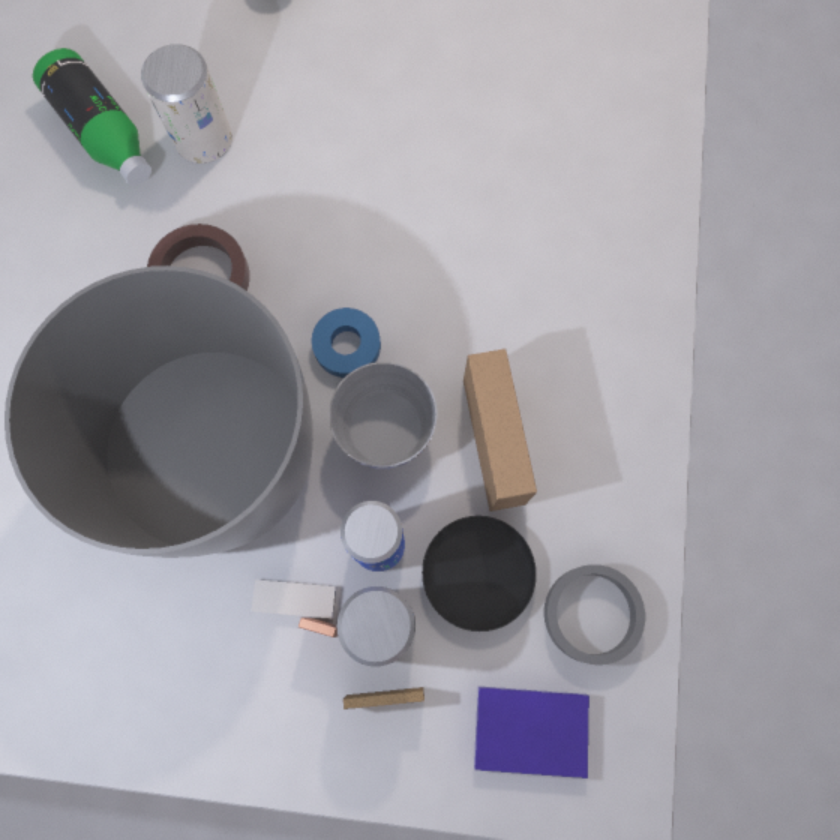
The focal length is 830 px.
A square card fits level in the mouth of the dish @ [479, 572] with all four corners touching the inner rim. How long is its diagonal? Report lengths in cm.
11.0
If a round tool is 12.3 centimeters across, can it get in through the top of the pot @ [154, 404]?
Yes
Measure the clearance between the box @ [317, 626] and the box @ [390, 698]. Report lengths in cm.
5.5
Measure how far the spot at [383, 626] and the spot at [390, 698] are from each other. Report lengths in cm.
10.1
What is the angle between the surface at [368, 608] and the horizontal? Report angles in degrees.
0
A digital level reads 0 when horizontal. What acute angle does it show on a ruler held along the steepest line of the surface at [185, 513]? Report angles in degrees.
0
